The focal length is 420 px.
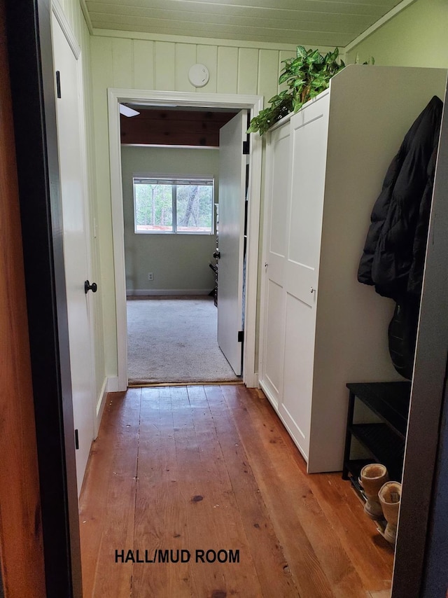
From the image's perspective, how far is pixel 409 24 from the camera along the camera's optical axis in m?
2.18

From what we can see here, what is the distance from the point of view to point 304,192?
2.18m

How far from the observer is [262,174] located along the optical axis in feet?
9.64

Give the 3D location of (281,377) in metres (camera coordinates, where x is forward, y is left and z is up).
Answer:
(2.58, -0.36, -0.48)

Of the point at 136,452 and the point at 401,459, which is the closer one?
the point at 401,459

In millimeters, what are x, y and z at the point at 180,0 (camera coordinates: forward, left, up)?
(2217, 228, 1580)

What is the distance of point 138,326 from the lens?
4.80 m

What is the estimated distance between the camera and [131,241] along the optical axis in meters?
6.50

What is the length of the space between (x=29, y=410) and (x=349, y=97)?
174 cm

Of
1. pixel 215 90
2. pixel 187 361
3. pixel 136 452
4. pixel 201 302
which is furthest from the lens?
pixel 201 302

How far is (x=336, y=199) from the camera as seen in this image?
1.91 m

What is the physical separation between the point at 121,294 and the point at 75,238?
1.02 m

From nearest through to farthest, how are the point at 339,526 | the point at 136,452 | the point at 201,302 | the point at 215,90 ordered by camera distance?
the point at 339,526, the point at 136,452, the point at 215,90, the point at 201,302

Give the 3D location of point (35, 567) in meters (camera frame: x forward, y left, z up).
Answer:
(0.90, 0.41, -0.58)

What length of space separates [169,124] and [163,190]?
1325 mm

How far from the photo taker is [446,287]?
0.69 metres

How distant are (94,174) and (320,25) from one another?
5.46ft

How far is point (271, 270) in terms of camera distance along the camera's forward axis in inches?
112

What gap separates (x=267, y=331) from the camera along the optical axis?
2.97m

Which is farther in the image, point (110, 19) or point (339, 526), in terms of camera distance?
point (110, 19)

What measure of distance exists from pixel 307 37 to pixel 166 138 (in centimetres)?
303

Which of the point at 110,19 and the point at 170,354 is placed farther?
the point at 170,354

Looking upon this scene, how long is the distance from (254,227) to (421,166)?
1.48 metres
